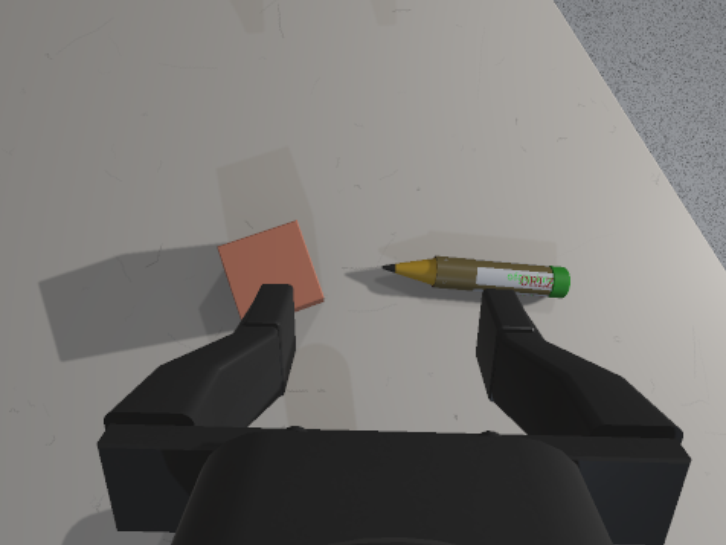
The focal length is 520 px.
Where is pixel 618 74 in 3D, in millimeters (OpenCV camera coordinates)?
(663, -516, 1323)

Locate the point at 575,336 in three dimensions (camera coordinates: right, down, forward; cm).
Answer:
(12.2, 3.6, 30.0)

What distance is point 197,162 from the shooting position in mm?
295

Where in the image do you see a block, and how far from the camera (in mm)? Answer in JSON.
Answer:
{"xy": [270, 266], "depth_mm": 252}

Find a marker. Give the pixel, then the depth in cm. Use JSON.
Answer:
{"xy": [487, 275], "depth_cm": 28.2}

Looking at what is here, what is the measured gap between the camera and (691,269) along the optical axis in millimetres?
310

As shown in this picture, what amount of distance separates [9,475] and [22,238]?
121 mm

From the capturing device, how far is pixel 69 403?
27.7cm

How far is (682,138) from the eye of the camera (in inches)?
51.85

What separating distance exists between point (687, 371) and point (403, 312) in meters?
0.168

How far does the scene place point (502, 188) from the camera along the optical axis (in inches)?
12.07

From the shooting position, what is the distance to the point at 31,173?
288 millimetres

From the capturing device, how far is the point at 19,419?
0.900ft

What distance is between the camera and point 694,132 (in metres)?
1.321
